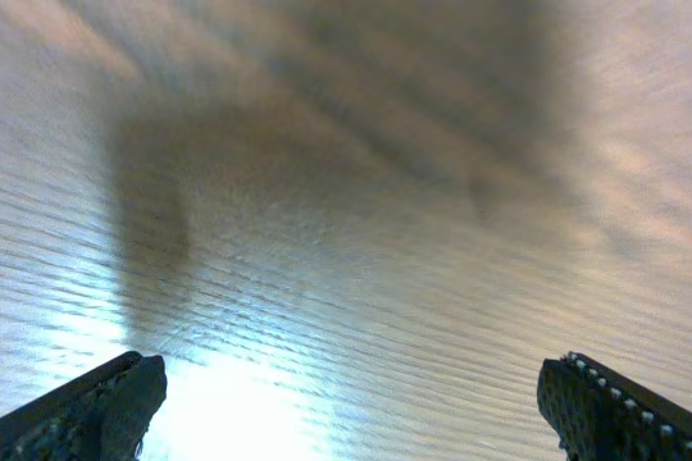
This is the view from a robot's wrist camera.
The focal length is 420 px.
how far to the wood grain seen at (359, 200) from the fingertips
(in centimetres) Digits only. 5.5
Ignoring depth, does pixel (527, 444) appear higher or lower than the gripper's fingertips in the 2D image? lower
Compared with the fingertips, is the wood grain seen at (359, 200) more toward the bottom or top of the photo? top
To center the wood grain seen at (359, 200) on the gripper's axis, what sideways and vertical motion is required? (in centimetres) right by 0.2, up by 2.4
